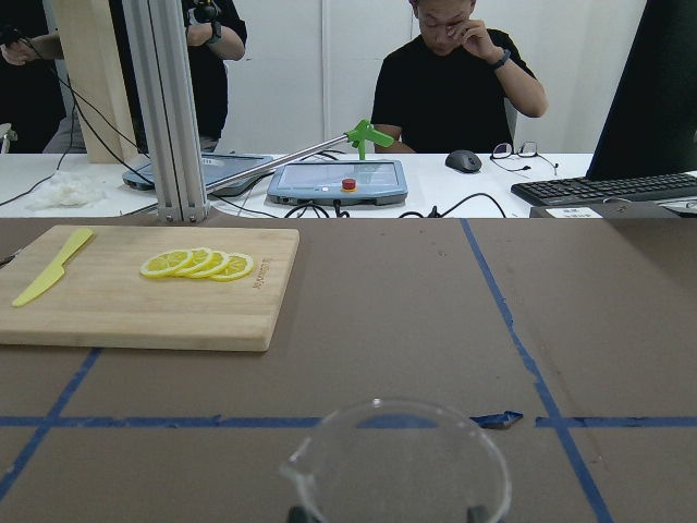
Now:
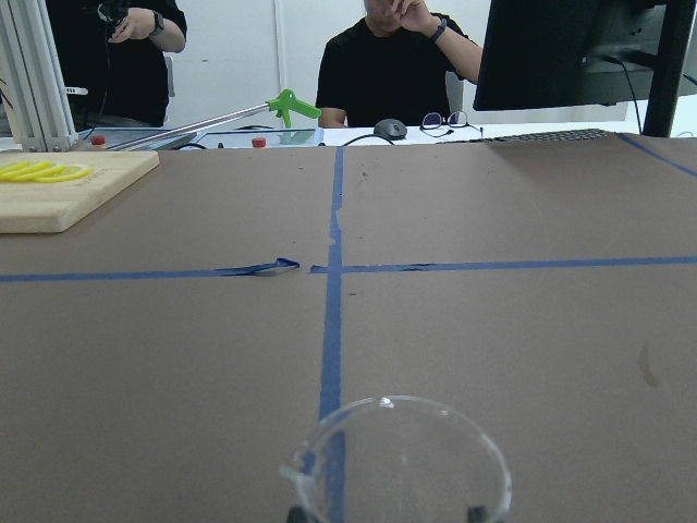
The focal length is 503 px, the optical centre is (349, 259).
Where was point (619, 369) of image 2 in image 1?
out of view
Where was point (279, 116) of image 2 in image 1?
[355, 146]
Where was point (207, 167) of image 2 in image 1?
[346, 246]
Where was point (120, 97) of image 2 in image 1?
hidden
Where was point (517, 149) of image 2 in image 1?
[639, 231]
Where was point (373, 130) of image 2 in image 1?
[444, 159]
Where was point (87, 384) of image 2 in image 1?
out of view
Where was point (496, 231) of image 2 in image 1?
[683, 367]
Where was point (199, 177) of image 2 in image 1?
[349, 263]
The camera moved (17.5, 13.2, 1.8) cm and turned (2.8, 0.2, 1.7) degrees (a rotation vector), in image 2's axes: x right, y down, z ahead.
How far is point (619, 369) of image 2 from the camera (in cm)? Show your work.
In image 1: out of view, so can't triangulate
Estimated depth ≈ 25.6 cm
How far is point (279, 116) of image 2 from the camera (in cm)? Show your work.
In image 1: (355, 146)
Lens distortion: small
Without the rotation = (355, 146) rotated by (-2.8, -0.2, -1.7) degrees = (350, 171)
Disparity in x = 350 - 279 = 71 px
Pixels from centre = 350 - 349 = 1 px
Depth = (focal length * move right - pixels from centre * move ahead) / disparity = (503 * 17.5 - 1 * 1.8) / 71 = (8802.5 - 1.8) / 71 = 8800.7 / 71 = 124.0 cm
